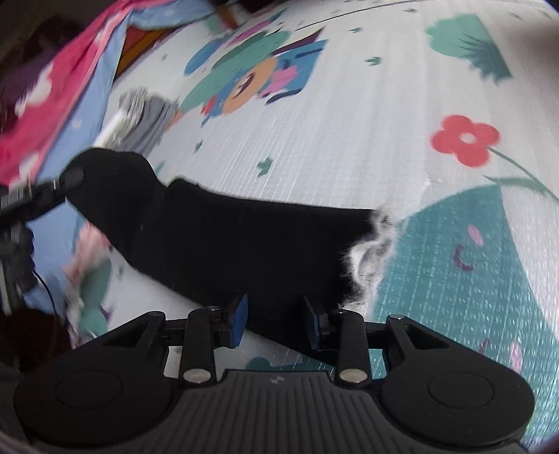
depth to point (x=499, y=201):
5.1 inches
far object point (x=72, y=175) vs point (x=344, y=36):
point (x=344, y=36)
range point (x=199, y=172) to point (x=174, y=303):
7.5 inches
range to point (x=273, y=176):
10.4 inches
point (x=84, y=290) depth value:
17.8 inches
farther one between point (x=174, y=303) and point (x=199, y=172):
point (x=199, y=172)
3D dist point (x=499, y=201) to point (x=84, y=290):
26.4 inches
